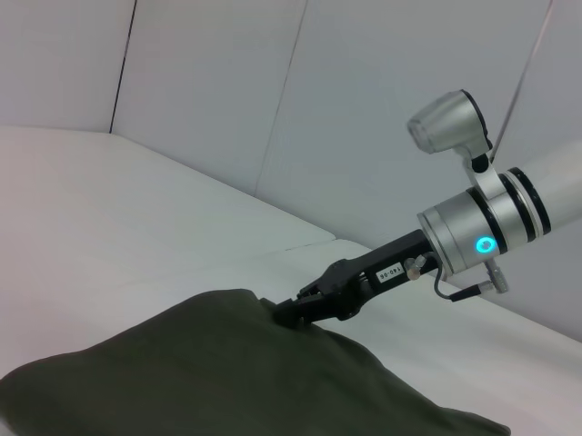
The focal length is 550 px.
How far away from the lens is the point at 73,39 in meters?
1.05

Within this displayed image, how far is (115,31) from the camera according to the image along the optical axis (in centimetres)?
112.0

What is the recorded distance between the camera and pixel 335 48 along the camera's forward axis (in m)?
0.95

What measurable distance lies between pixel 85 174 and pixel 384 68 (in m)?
0.51

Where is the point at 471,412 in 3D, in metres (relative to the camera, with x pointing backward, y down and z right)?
(-0.479, 0.164, 0.159)

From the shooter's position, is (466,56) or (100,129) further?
(100,129)

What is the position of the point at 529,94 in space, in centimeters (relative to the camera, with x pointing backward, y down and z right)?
(-79.3, -18.0, 34.7)

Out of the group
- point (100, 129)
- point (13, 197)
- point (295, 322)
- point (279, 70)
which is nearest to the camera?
point (295, 322)

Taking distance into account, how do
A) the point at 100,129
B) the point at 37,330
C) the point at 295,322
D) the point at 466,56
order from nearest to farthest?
the point at 37,330
the point at 295,322
the point at 466,56
the point at 100,129

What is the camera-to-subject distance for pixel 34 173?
2.621 ft

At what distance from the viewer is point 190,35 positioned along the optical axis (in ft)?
3.58

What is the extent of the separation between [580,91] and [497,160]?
0.456ft

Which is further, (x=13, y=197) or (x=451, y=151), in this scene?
(x=451, y=151)

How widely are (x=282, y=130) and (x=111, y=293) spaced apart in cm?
56.9

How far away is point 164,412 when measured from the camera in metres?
0.38

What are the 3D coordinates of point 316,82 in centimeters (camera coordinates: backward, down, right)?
(-96.9, -24.4, 5.6)

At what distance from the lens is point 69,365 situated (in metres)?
0.39

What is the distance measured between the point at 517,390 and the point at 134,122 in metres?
0.91

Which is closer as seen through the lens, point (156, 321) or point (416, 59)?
point (156, 321)

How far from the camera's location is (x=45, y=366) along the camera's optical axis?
38.5 centimetres

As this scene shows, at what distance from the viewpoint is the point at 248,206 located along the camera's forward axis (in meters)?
0.98

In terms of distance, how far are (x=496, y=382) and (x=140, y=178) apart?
2.086ft

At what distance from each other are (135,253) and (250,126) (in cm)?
48.2
